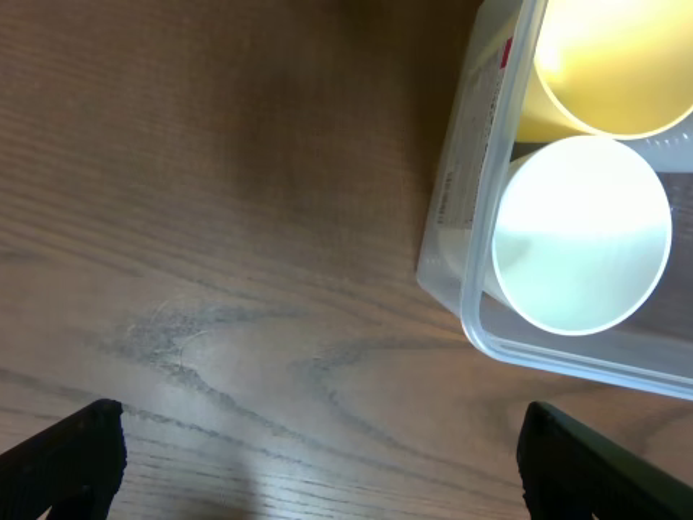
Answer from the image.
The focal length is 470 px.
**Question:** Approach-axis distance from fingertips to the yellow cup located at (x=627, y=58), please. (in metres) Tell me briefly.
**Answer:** The yellow cup located at (x=627, y=58): 0.166 metres.

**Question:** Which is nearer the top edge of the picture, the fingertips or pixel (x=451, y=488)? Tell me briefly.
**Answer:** The fingertips are nearer the top of the picture than pixel (x=451, y=488).

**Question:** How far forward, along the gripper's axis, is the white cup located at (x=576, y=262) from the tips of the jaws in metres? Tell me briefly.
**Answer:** The white cup located at (x=576, y=262): 0.100 metres.

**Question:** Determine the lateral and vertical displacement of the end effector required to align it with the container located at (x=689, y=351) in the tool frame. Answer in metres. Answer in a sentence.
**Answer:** The in-plane displacement from the gripper axis to the container located at (x=689, y=351) amounts to 0.235 metres to the right and 0.105 metres down.

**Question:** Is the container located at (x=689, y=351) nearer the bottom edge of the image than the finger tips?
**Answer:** No.

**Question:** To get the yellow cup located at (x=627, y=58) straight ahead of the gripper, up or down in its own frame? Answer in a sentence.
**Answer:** In the end effector's frame, the vertical direction toward the yellow cup located at (x=627, y=58) is up.

